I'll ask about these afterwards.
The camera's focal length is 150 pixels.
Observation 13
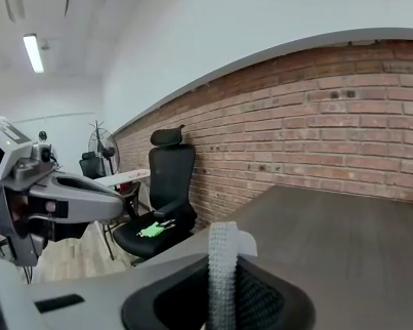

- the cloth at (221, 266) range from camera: 3.1 inches.
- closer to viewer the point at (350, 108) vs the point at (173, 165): The point at (350, 108).
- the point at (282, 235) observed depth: 14.1 inches.
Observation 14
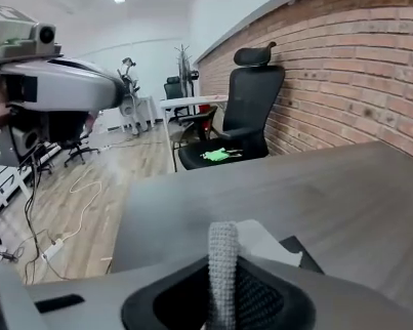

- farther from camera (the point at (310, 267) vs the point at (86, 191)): The point at (86, 191).
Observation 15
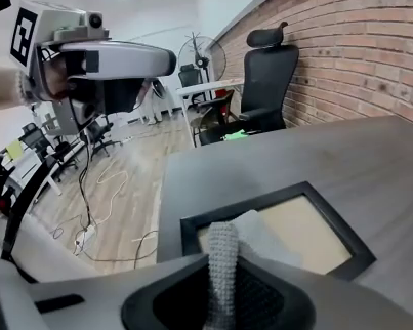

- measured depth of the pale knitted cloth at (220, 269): 3.1 inches.
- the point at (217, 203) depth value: 7.2 inches.
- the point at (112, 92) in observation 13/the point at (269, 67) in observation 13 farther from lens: The point at (112, 92) in observation 13.
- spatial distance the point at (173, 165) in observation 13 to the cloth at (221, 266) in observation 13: 47.1 inches.
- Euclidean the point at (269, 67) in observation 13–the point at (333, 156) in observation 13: 22.2 inches.
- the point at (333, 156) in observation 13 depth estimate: 22.2 inches.
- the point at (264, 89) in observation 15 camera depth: 39.5 inches.
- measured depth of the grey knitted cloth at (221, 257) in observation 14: 3.2 inches.
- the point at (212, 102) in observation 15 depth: 49.5 inches.
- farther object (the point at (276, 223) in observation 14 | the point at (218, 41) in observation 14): The point at (218, 41) in observation 14.
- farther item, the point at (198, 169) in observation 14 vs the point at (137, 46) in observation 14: The point at (137, 46) in observation 14.
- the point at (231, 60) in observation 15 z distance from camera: 87.6 inches.
